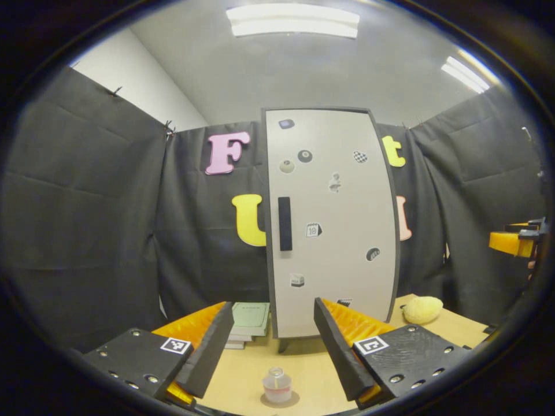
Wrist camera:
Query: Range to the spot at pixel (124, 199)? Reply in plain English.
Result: Roughly 79.5 centimeters from the viewpoint.
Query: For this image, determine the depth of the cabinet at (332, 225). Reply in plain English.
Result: Maybe 48.8 centimeters.
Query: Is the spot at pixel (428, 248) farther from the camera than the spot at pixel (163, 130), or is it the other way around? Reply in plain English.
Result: The spot at pixel (163, 130) is farther.
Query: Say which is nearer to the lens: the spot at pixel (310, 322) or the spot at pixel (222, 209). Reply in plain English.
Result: The spot at pixel (310, 322), it seems.
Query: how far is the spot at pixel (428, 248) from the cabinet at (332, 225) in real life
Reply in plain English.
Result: Somewhere around 83.6 centimeters.
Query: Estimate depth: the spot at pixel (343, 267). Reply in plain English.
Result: Close to 47.2 centimeters.
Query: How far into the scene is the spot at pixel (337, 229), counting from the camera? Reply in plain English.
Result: I'd say 48.7 centimeters.
